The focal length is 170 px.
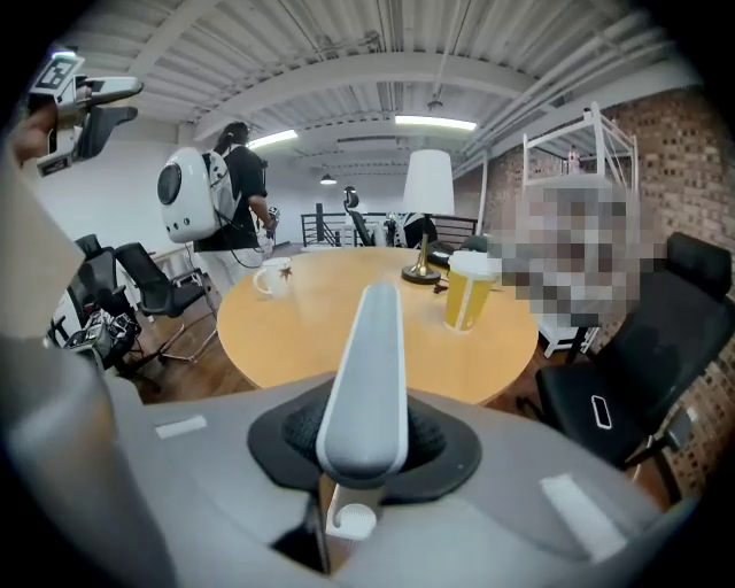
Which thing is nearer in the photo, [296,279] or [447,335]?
[447,335]

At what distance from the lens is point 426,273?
0.502 meters

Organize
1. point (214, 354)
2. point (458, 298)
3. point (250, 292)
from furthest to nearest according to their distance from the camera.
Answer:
point (214, 354)
point (250, 292)
point (458, 298)

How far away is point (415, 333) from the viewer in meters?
0.288

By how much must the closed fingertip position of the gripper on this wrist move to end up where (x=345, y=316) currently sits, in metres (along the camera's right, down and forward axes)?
(-0.041, 0.002, 0.230)

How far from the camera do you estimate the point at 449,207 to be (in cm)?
40.1

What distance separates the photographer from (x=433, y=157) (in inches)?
14.14

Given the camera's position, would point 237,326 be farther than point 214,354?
No

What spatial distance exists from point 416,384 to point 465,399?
0.063m

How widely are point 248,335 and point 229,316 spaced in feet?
0.353

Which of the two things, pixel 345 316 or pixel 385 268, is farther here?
pixel 385 268

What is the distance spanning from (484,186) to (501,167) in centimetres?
60.3

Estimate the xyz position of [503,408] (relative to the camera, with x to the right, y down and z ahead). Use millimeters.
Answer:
(730, 650, 676)

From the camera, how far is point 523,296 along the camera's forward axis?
16.08 inches

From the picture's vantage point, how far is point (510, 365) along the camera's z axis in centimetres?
20.2

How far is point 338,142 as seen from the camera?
3.088m

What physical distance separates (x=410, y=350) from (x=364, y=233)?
4.330ft

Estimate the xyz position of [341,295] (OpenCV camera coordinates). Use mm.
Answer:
(-68, 17, 421)

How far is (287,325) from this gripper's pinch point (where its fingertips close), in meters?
0.244

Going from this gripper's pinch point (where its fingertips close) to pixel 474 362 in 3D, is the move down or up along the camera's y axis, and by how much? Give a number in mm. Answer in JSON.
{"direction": "down", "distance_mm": 56}

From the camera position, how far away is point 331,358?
0.765 feet

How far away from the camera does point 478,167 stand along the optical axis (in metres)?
3.069

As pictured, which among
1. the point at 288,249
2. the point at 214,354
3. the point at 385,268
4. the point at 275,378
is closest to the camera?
the point at 275,378

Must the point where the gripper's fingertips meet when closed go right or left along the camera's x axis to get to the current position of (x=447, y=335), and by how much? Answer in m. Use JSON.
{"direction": "right", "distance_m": 0.143}

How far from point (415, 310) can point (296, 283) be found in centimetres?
35.0

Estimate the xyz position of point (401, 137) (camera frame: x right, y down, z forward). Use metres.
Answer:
(0.692, -3.262, 2.948)

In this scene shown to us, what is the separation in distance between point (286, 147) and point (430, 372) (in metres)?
5.272
